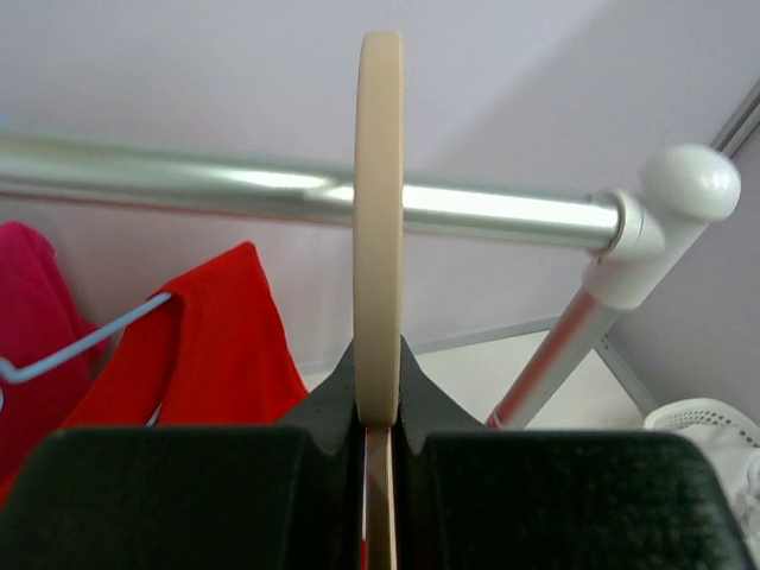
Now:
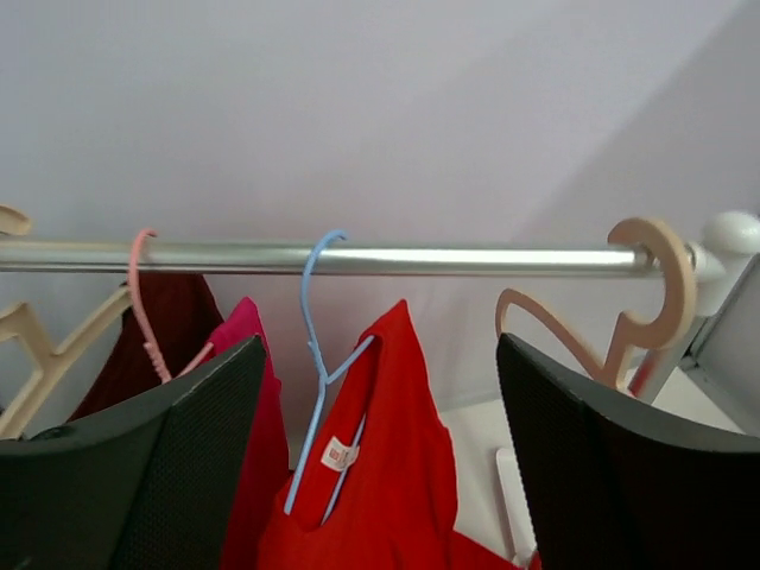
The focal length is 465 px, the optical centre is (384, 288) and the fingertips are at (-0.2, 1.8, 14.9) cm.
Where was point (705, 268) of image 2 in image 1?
[638, 238]
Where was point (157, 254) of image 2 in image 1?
out of view
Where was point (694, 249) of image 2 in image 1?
[623, 203]
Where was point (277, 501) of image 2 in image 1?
out of view
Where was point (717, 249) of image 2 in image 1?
[660, 206]
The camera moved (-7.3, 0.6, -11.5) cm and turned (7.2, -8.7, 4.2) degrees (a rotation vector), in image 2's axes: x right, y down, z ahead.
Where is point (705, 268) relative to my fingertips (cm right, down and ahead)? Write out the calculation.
Match in image 1: (638, 238)
Lens distortion: small, but the parallax is too slight for a reliable depth
Depth by eye ≈ 26.0 cm
Right of the camera ≈ 18.2 cm
Down from the camera ≈ -1.1 cm
Offset = (right, down, depth) − fingertips = (18.2, -1.1, 26.0) − (-0.2, 1.8, 14.9) = (18.4, -2.9, 11.1) cm
Would closing now pinch that exact spot? no
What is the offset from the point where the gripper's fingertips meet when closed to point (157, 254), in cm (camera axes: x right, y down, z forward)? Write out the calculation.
Match in image 1: out of view, so can't triangulate
Depth by eye ≈ 24.5 cm
Right of the camera = (x − centre x) × depth / focal length = (157 − 384) × 24.5 / 465 = -12.0 cm
Down from the camera = (y − centre y) × depth / focal length = (254 − 288) × 24.5 / 465 = -1.8 cm
Offset = (right, down, depth) − fingertips = (-12.0, -1.8, 24.5) − (-0.2, 1.8, 14.9) = (-11.8, -3.6, 9.6) cm
Would closing now pinch that exact spot? no
